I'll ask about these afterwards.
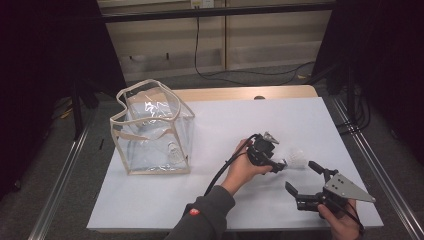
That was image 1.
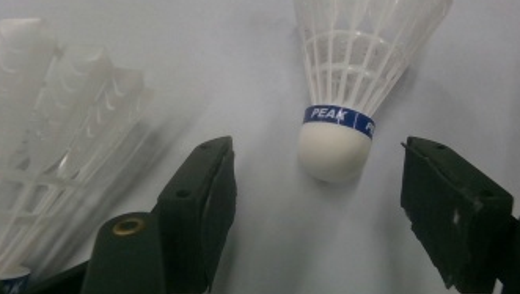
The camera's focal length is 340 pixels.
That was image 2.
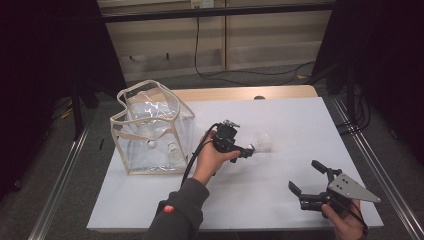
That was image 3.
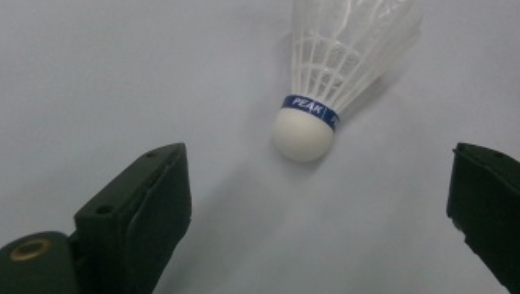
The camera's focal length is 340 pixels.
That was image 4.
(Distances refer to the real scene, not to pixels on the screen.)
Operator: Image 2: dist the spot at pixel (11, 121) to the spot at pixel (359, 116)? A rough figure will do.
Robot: 93 mm
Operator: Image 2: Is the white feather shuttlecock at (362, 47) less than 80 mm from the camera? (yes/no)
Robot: no
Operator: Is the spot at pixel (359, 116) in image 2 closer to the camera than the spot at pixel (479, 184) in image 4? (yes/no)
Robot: no
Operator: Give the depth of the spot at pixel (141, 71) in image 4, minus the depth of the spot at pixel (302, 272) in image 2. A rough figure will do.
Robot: 42 mm
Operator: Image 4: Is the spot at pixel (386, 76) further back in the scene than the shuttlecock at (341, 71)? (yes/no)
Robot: yes
